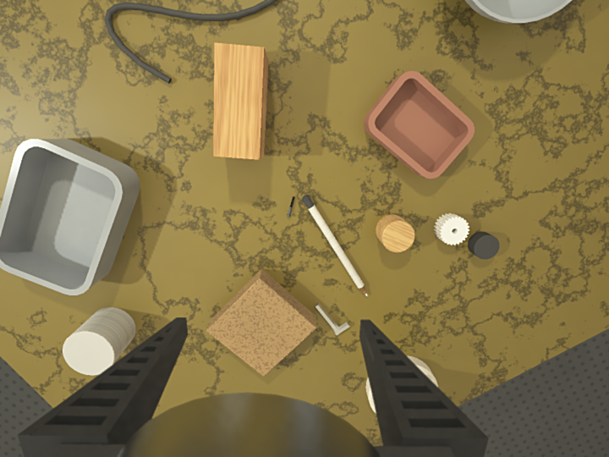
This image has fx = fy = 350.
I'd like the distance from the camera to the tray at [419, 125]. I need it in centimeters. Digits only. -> 37.4
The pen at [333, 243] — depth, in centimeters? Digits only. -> 40.0
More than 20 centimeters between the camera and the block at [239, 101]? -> yes
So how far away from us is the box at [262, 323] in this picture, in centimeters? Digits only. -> 40.1
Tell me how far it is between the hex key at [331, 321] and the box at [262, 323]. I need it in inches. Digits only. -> 3.4
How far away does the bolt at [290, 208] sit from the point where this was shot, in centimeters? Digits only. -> 39.2
